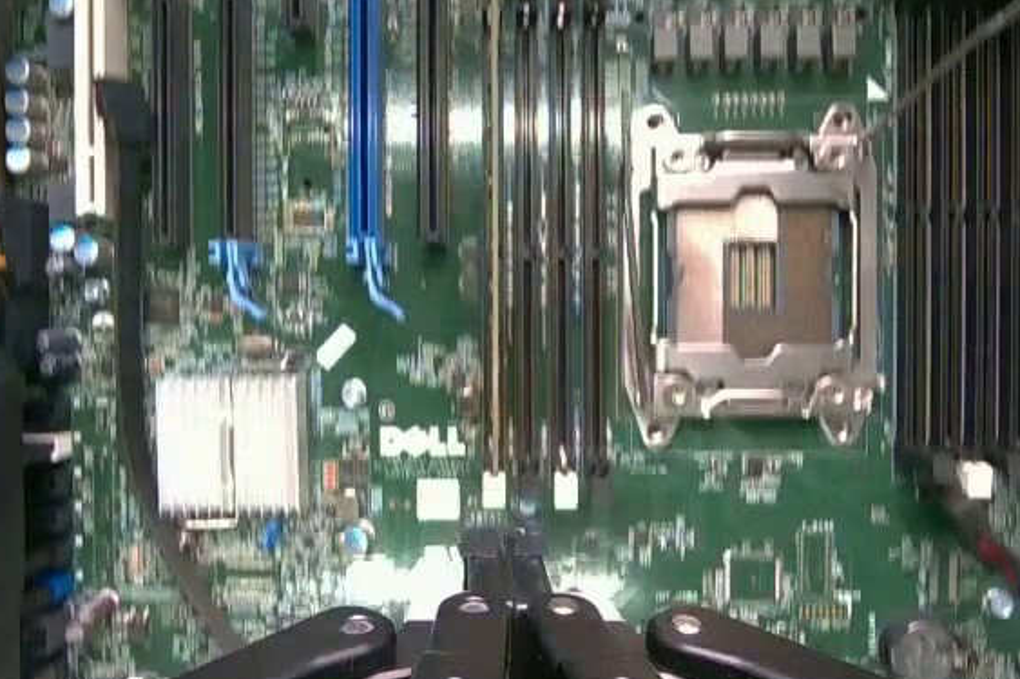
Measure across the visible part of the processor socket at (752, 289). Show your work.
True size ≈ 8.4 cm
Edge pixels: (752, 133), (752, 415)
Size in pixels = 415 − 133 = 282 px
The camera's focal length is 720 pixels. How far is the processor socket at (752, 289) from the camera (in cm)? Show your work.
Distance from the camera = focal length × true size / size in pixels = 720 × 8.4 / 282 = 21.4 cm
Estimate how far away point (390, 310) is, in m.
0.206
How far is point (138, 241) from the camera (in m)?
0.219
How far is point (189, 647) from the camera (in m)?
0.227
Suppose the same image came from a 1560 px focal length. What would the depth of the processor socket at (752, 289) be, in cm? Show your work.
Distance from the camera = focal length × true size / size in pixels = 1560 × 8.4 / 282 = 46.5 cm
